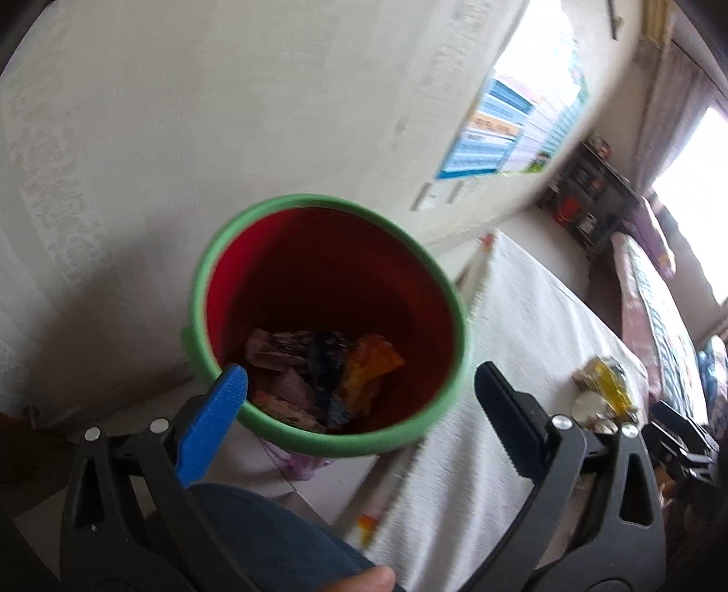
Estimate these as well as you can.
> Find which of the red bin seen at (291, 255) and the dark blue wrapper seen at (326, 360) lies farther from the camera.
the dark blue wrapper
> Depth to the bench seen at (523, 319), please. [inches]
13 inches
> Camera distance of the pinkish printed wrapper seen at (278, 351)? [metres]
0.38 metres
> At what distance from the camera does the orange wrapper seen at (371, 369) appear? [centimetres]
33 centimetres
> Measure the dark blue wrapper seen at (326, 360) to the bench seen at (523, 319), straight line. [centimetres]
27 centimetres
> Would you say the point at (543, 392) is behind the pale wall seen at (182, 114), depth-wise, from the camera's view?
yep
